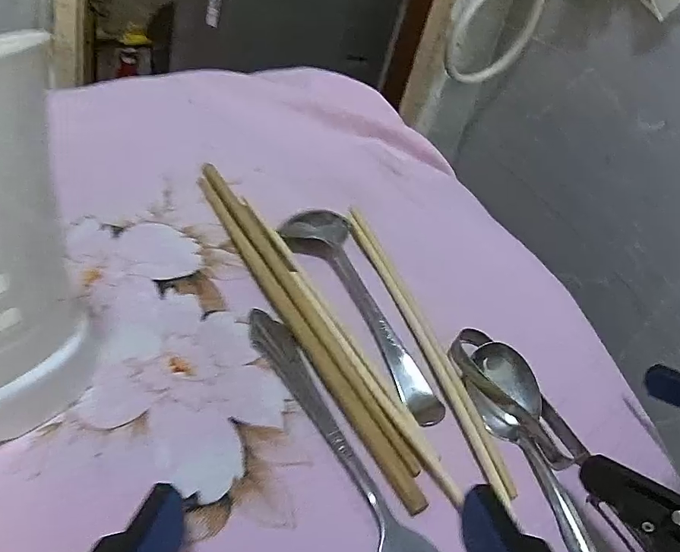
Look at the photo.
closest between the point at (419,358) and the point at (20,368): The point at (20,368).
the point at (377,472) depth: 0.168 m.
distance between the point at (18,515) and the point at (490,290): 0.261 m.
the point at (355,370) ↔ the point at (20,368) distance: 0.137 m.
